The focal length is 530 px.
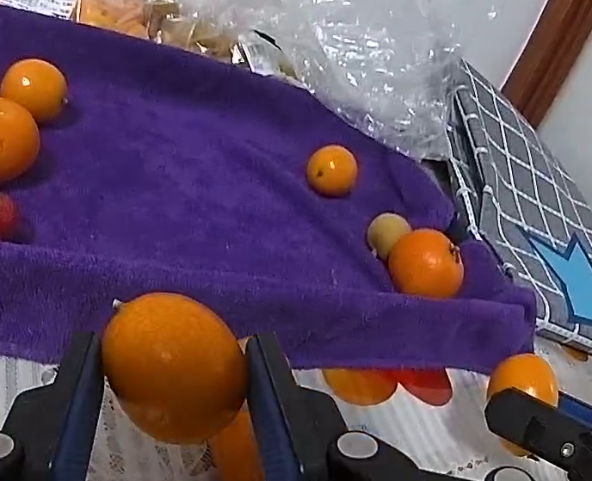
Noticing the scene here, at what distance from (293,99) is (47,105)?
18.4 cm

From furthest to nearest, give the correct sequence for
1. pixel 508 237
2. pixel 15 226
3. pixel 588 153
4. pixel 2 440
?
pixel 588 153 → pixel 508 237 → pixel 15 226 → pixel 2 440

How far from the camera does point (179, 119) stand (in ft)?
1.05

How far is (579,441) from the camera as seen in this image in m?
0.16

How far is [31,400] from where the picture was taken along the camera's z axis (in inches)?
3.39

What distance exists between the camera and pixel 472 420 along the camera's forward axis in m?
0.25

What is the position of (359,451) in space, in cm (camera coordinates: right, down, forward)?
(1.2, 3.4, 8.3)

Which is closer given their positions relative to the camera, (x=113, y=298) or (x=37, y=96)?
(x=113, y=298)

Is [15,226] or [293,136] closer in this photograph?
[15,226]

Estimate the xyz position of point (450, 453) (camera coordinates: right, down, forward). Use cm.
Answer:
(7.5, 9.7, 22.5)

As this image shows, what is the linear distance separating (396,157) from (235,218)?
160mm

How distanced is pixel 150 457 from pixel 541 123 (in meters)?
0.74

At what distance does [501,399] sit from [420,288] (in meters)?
0.09

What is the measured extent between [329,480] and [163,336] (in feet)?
0.16

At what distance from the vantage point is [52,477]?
69 mm

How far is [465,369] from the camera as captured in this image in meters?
0.28

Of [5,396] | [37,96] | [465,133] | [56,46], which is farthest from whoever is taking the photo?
[465,133]

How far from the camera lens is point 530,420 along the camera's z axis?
180 mm

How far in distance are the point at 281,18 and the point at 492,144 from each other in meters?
0.24

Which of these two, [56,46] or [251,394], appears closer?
[251,394]

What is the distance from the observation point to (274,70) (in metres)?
0.38

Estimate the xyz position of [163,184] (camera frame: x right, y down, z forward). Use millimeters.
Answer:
(-66, -28, 258)

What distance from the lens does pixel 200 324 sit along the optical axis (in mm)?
114
